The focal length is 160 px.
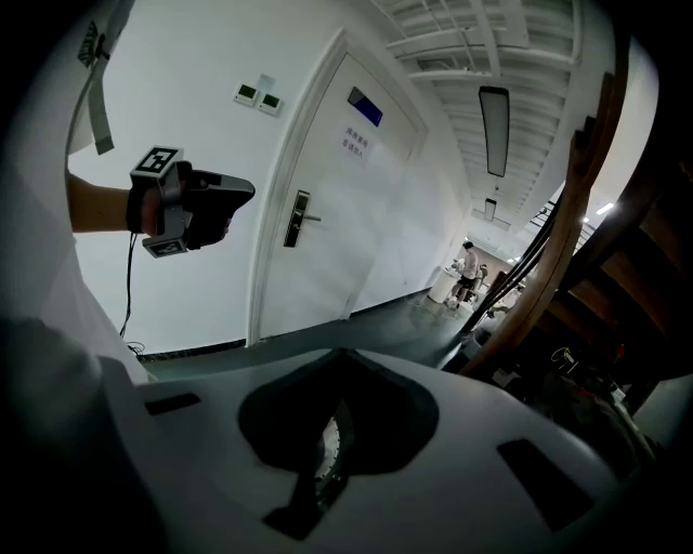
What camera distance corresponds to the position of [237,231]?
70.5cm

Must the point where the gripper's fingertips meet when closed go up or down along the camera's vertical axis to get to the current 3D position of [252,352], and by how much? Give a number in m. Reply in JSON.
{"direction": "down", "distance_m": 0.552}

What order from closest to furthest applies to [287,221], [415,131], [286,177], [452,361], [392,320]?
[286,177]
[287,221]
[415,131]
[452,361]
[392,320]

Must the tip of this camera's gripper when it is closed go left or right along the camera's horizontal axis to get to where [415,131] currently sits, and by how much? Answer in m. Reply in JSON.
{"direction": "right", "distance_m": 0.589}

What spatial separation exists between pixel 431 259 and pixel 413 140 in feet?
7.50

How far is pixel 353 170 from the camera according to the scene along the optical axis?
947 millimetres

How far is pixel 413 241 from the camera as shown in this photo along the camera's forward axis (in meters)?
2.00

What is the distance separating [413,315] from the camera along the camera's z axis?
253.5 centimetres

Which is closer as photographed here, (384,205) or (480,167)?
(384,205)

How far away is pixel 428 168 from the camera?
1.44 m

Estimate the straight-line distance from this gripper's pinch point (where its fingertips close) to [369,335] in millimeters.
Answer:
1772

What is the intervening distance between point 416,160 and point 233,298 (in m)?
1.82

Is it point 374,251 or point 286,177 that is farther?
point 374,251

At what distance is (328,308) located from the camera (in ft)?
5.07

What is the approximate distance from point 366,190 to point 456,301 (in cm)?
387.7

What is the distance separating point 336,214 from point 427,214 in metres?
1.45

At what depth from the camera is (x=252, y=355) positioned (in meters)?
1.03

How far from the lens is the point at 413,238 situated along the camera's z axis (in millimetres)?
1955

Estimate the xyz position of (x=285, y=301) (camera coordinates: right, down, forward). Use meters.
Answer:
(-0.450, 0.215, 1.143)

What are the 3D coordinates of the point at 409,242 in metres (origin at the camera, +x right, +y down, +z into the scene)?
(0.795, -0.369, 1.960)

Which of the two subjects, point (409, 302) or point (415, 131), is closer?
point (415, 131)

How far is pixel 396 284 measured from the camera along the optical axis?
2351 millimetres

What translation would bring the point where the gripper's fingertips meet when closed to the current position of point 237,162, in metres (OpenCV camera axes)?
(-0.466, -0.528, 0.444)

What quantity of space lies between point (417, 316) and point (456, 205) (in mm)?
2123

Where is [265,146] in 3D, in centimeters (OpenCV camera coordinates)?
(-36.6, -57.0, 58.6)

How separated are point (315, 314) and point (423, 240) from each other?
1820mm

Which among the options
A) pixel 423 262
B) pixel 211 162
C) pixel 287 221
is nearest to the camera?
pixel 211 162
